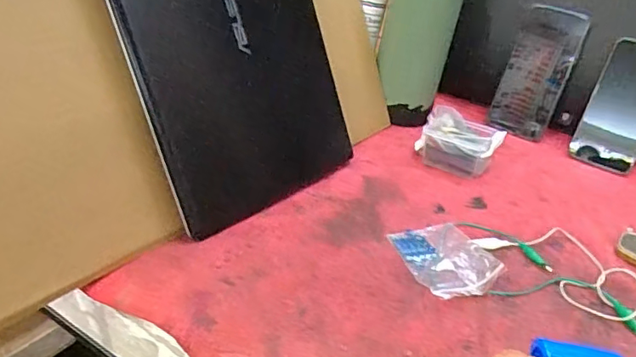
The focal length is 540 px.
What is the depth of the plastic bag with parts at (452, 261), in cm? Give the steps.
Edges: (398, 232), (480, 295)
Real size across the view ≈ 9.2 cm
Apparent size = √((480 − 398)² + (295 − 232)²) = 103 px
Depth = focal length × real size ÷ apparent size = 540 × 9.2 ÷ 103 = 48.2 cm
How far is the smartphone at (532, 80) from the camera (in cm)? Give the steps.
Edges: (562, 7), (513, 134)
Real size across the view ≈ 18.2 cm
Apparent size = √((562 − 513)² + (134 − 7)²) = 136 px
Depth = focal length × real size ÷ apparent size = 540 × 18.2 ÷ 136 = 72.3 cm
